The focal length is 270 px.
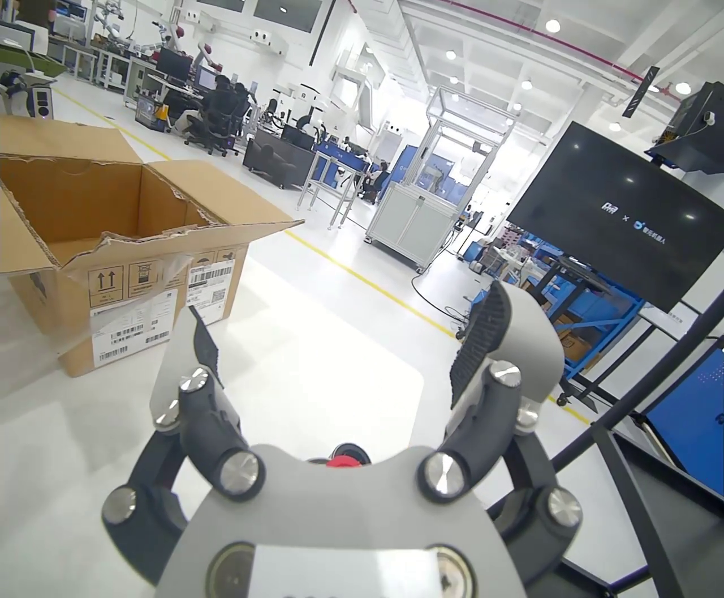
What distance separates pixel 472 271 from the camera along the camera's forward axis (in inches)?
209.56

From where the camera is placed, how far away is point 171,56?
3.594 m

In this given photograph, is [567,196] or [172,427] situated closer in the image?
[172,427]

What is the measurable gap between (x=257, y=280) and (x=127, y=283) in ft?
1.138

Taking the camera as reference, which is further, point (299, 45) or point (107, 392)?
point (299, 45)

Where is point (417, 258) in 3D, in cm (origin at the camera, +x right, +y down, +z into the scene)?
(91.3, -40.4, 357.8)

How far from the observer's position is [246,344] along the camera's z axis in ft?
1.556

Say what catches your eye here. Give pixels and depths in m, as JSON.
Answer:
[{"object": "box", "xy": [141, 282], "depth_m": 0.315}]

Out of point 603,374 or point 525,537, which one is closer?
point 525,537

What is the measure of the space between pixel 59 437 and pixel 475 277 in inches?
215.21

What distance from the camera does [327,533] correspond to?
47 mm

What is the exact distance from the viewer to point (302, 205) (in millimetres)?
3824

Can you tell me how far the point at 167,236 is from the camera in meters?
0.271

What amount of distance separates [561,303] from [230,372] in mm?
2934

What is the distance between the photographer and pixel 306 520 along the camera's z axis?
49mm

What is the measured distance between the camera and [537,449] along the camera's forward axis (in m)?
0.072

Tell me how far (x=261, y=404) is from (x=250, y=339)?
129 mm

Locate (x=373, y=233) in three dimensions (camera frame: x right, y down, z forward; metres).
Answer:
(0.332, -0.747, 3.656)
